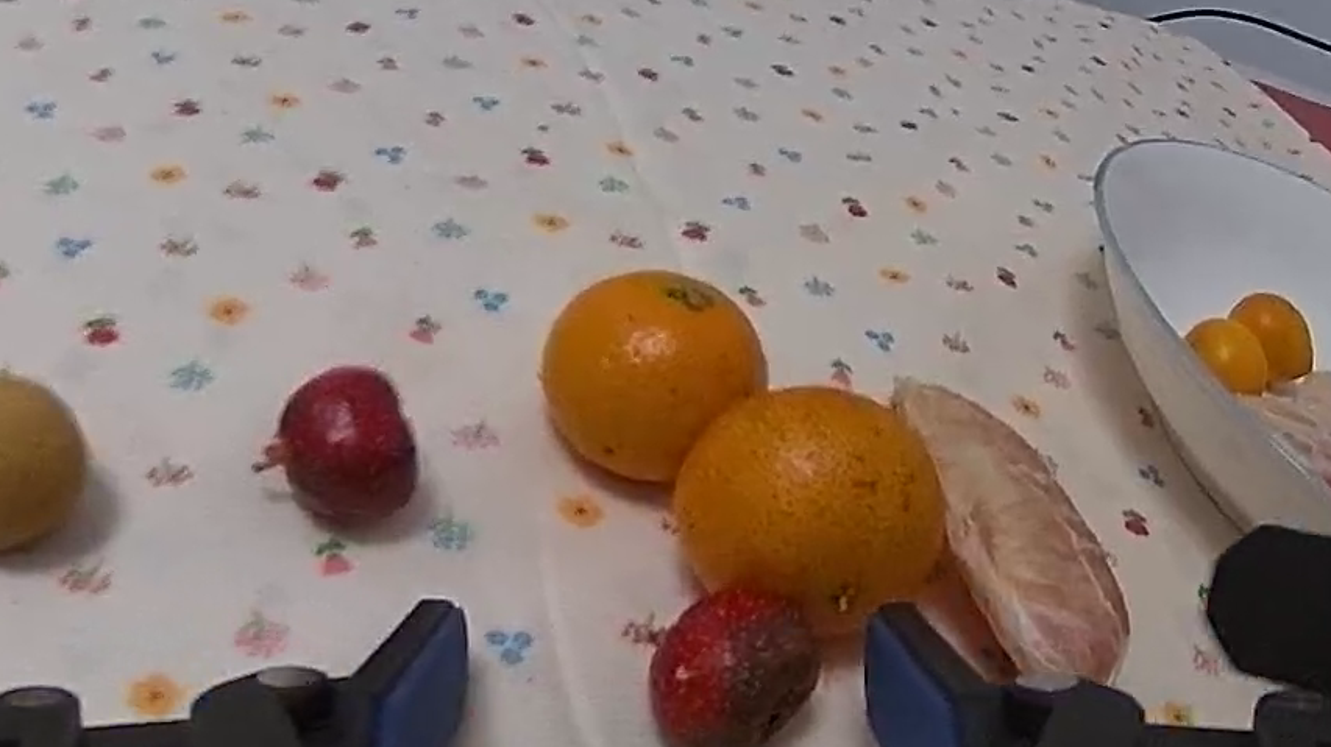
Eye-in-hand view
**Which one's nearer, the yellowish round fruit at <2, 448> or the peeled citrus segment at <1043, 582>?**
yellowish round fruit

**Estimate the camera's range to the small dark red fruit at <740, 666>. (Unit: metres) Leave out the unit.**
0.157

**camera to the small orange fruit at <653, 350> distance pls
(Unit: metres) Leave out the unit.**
0.194

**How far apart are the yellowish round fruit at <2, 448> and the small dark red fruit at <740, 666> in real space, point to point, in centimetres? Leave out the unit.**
11.1

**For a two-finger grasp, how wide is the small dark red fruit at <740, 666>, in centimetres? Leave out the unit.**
2.7

